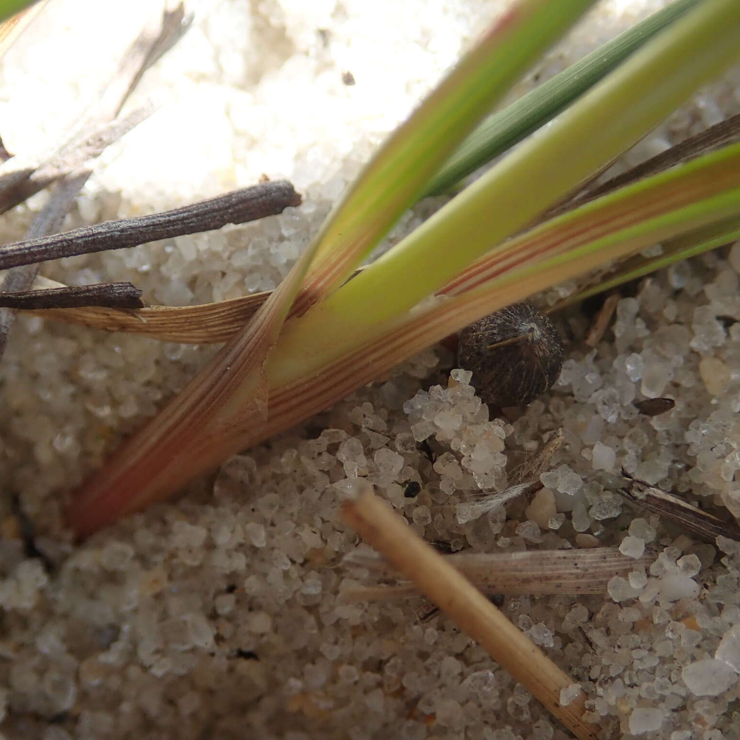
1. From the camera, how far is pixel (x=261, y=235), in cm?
5.0 cm from the camera.
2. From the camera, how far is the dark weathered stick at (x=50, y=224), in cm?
4.9 cm from the camera.
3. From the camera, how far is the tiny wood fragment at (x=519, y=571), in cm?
4.4 cm from the camera.
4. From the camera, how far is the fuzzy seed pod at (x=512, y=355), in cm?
4.6 cm from the camera.
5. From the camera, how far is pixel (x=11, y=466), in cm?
5.2 cm from the camera.
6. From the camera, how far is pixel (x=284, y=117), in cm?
5.3 cm from the camera.
